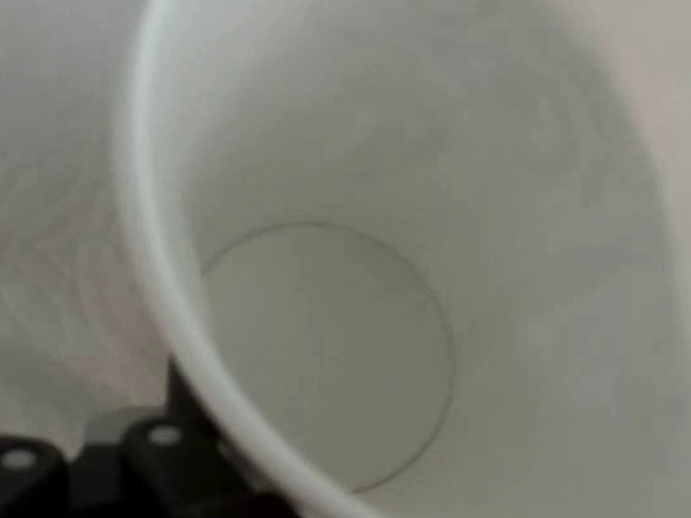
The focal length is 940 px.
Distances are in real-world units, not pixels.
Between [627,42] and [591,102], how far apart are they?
1.2cm

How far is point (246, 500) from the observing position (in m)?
0.10

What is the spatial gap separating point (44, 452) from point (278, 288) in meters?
0.11

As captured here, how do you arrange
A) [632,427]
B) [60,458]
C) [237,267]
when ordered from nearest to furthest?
[60,458], [632,427], [237,267]

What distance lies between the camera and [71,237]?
0.21m

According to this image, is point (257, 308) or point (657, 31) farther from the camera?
point (257, 308)

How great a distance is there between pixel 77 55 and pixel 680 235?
126mm

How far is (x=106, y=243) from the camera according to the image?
0.21 meters

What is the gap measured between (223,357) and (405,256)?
0.157 feet

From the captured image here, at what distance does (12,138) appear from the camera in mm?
202

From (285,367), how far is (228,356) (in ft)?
0.04

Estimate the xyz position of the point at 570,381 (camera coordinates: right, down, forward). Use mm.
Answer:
(36, 20, 161)

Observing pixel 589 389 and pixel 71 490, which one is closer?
pixel 71 490

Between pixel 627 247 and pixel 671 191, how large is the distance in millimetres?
12

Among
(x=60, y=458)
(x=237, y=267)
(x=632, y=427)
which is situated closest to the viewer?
(x=60, y=458)

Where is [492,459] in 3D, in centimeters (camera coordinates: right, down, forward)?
(2.6, 3.7, 17.9)

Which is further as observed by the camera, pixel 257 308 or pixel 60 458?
pixel 257 308

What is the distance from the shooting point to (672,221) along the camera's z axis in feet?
0.49

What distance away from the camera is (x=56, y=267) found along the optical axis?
21.0 centimetres

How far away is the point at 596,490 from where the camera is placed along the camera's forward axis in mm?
130

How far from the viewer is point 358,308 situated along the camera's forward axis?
22.2cm

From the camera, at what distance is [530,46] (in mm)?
155

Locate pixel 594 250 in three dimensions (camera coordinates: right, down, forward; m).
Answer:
(0.040, -0.001, 0.165)
